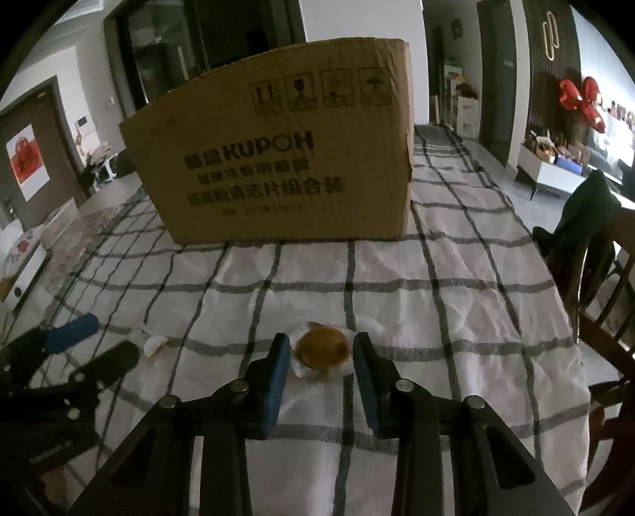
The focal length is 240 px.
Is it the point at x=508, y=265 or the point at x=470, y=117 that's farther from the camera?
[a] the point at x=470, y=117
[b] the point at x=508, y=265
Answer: [a]
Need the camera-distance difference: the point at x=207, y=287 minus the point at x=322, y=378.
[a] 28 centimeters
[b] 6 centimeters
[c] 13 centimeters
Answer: [b]
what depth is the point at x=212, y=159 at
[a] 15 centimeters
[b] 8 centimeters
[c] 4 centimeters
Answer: [a]
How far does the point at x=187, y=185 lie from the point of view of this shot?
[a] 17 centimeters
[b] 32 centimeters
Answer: [a]
